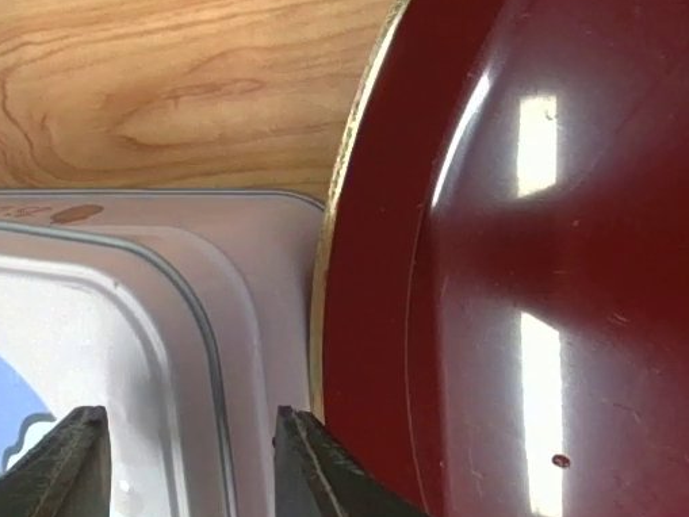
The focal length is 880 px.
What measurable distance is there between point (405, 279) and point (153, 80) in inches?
3.25

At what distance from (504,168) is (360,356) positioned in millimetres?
47

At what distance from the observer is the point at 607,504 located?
0.186 m

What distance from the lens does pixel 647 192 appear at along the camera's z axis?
0.169 metres

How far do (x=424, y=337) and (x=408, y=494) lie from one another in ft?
0.122

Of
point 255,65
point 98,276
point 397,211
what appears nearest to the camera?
point 98,276

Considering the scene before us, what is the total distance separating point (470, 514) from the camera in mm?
200

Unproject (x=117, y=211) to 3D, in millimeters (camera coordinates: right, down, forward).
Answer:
(-51, -10, 190)

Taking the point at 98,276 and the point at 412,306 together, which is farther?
the point at 412,306

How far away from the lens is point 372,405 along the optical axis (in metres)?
0.192

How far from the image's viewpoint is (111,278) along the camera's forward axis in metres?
0.148

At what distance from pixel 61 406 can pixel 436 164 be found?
88mm

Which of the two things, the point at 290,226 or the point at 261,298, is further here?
the point at 290,226

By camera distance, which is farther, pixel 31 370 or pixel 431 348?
pixel 431 348

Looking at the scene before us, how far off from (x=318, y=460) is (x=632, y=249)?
0.087 metres

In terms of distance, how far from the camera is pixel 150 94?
0.219 meters

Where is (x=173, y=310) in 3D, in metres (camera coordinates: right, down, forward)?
(-0.030, 0.009, 0.148)

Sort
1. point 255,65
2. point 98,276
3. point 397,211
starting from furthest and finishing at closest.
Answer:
point 255,65 → point 397,211 → point 98,276

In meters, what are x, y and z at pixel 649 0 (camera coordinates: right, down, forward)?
(0.050, -0.043, 0.162)

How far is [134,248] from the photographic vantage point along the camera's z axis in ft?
0.516

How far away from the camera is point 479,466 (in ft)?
0.644

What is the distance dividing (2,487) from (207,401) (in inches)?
2.28

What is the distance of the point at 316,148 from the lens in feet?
0.661
